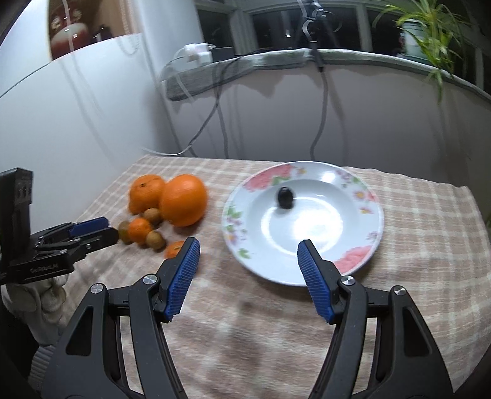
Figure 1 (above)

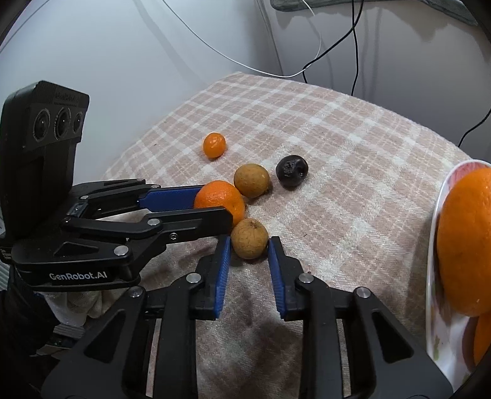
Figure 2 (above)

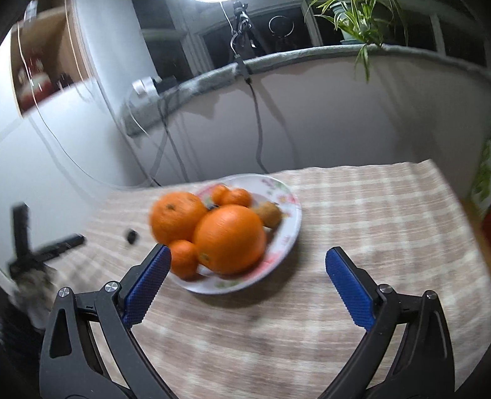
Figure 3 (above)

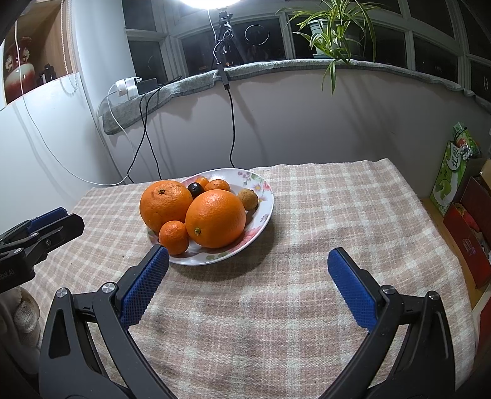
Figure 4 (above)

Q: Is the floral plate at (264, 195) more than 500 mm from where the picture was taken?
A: no
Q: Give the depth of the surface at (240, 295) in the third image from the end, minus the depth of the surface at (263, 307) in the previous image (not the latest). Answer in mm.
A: -48 mm
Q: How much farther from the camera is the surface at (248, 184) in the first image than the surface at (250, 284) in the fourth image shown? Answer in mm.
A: 64 mm
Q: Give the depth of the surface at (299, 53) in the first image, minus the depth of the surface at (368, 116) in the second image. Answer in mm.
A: 135 mm
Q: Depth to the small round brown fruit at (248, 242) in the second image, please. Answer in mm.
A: approximately 118 mm
